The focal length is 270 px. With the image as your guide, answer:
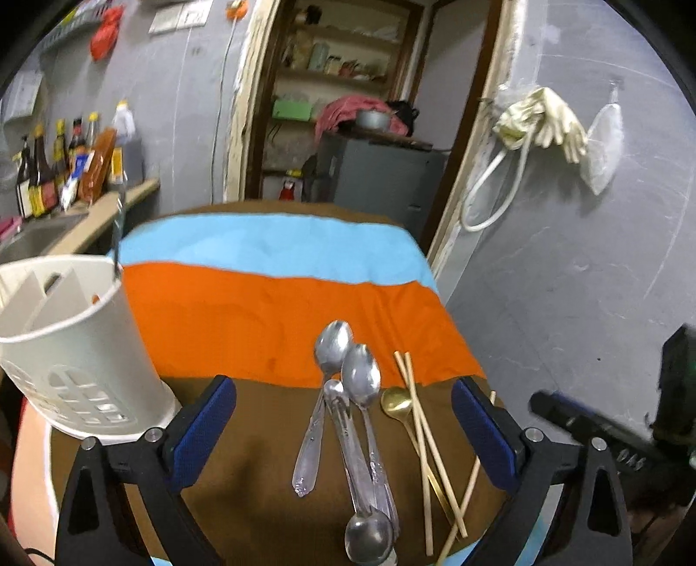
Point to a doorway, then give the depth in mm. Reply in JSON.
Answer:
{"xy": [348, 100], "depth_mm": 1319}

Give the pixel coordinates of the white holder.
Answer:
(83, 348)

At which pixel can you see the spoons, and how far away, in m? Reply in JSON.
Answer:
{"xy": [361, 376], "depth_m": 0.224}

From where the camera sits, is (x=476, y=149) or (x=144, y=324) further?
(x=476, y=149)

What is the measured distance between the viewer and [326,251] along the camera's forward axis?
0.380 meters

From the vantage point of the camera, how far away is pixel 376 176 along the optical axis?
3.433ft

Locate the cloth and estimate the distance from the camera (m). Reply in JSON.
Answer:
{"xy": [270, 314], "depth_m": 0.277}

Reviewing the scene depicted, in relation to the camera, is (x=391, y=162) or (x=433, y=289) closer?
(x=433, y=289)

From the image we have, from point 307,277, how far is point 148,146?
657mm

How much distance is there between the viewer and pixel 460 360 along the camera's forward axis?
290 millimetres

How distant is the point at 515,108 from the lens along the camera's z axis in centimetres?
47.0

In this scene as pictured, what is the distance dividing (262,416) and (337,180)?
1.032 metres

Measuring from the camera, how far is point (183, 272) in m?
0.280

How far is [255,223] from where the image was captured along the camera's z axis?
0.394m

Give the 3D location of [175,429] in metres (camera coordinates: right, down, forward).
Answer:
(-0.055, 0.041, 0.068)

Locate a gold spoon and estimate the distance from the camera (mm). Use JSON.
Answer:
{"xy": [397, 403], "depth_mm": 213}

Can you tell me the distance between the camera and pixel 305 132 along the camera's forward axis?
1639mm

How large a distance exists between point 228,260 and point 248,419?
0.689 ft

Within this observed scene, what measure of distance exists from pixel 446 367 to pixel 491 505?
0.160 metres

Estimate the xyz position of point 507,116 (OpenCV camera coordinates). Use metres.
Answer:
(0.441, -0.503, 0.487)

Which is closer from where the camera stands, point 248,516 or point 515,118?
point 248,516

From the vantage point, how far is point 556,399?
0.430 ft
